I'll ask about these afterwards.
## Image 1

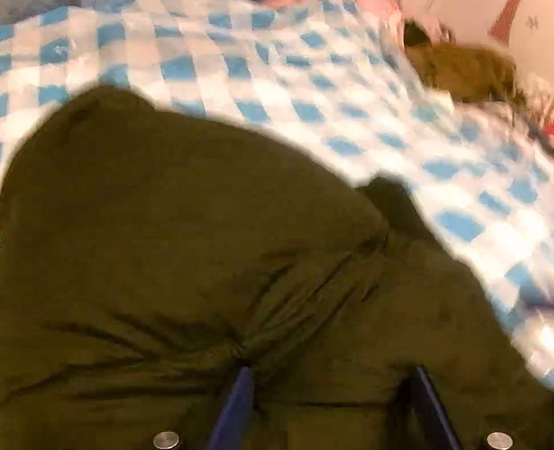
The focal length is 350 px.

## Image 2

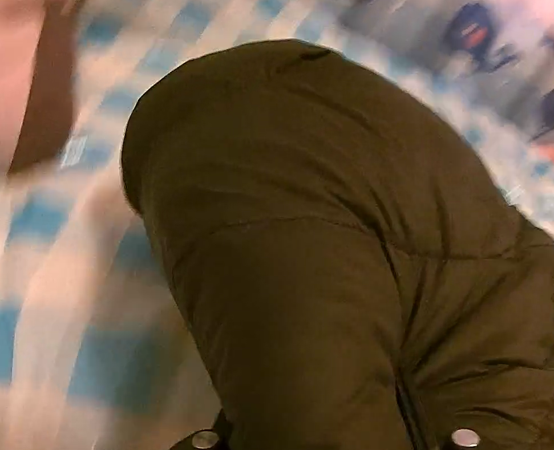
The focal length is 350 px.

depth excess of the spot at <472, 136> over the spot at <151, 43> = 25.2 cm
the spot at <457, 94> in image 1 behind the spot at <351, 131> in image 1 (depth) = 22.6 cm
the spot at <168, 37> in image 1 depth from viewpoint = 59.1 cm
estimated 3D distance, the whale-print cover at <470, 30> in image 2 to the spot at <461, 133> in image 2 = 37.4 cm
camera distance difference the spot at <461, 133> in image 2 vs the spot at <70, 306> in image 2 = 53.3 cm
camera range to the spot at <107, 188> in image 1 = 16.9 cm
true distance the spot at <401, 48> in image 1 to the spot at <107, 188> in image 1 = 103.6 cm
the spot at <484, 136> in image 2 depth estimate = 75.6 cm
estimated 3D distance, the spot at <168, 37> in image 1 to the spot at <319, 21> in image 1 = 50.0 cm
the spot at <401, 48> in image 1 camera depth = 94.1 cm
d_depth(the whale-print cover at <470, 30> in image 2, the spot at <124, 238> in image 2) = 52.6 cm
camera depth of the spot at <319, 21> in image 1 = 90.3 cm
